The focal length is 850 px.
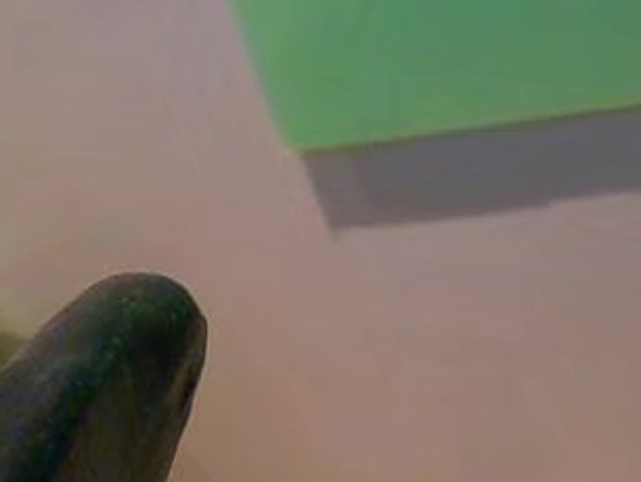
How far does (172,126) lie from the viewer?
60.1cm

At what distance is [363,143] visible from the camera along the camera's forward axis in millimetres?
539

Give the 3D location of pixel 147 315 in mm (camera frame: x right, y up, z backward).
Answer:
(-18, -8, -91)

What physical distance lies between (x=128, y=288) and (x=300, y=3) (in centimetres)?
43.0

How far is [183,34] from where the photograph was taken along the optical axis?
21.79 inches

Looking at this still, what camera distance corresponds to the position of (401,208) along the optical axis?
22.34 inches

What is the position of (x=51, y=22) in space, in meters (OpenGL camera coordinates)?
(-0.181, 0.148, -0.591)

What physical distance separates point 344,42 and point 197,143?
5.79 inches

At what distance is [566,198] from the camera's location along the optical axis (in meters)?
0.514

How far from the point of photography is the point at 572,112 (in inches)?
18.58

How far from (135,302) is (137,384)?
0.012 meters

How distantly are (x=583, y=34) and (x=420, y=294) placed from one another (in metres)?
0.231

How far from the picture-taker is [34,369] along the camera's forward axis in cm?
7.5

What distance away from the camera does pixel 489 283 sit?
57.7cm

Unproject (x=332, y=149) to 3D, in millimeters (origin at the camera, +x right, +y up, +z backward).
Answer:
(9, 61, -563)

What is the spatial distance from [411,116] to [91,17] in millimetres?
227

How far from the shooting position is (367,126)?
1.738ft

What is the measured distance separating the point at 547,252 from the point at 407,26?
17.5 centimetres
